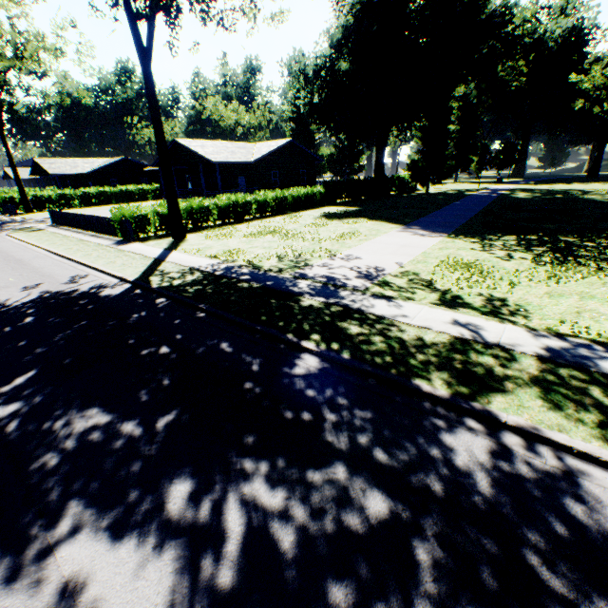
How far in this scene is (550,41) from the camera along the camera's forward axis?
5597 cm

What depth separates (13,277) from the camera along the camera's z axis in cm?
1201

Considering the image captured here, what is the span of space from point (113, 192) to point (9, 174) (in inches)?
1788

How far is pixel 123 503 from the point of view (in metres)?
3.48

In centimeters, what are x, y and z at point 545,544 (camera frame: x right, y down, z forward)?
(234, 233, 294)

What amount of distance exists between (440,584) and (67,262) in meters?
17.1

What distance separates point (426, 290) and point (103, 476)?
8.52m

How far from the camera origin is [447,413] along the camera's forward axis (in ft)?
15.0

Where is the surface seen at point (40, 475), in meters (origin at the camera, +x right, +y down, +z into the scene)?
(-3.34, 2.17, 3.85)

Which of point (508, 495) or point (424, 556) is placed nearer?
point (424, 556)

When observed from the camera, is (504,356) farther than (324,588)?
Yes

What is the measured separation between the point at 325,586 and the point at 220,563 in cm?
100

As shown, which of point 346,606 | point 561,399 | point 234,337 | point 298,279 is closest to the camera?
point 346,606

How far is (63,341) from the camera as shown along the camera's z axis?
7051 millimetres

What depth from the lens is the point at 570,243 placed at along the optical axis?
13.4 m

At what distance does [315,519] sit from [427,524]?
1.16m

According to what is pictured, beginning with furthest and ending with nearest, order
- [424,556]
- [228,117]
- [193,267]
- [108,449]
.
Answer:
[228,117], [193,267], [108,449], [424,556]

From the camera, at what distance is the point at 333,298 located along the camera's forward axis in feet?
27.9

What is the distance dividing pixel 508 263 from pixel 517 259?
29.2 inches

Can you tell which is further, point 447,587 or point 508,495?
point 508,495

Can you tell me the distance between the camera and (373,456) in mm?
3922

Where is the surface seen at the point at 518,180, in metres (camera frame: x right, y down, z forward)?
(42.50, -24.41, 60.31)

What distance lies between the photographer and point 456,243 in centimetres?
1433
